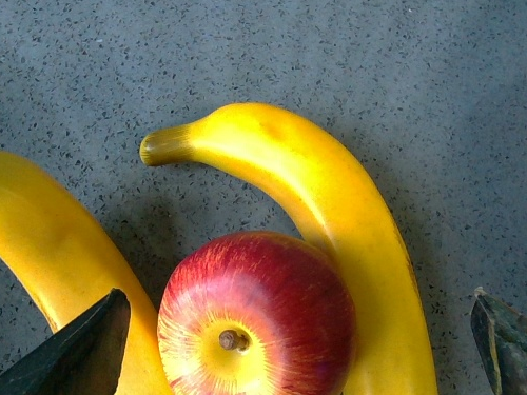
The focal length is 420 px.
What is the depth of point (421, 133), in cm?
24.2
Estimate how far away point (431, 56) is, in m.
0.261
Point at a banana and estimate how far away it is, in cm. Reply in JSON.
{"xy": [60, 253], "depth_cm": 16.3}
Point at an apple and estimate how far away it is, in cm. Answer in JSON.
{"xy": [256, 331], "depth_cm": 13.0}
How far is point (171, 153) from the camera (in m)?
0.209
